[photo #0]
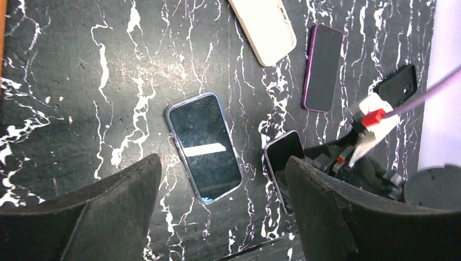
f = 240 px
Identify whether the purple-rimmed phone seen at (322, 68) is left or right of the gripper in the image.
My answer: right.
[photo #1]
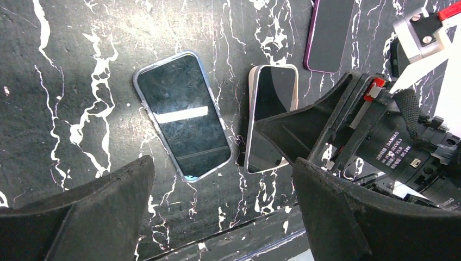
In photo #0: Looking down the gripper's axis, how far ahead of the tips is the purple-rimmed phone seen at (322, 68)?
About 26.8 cm.
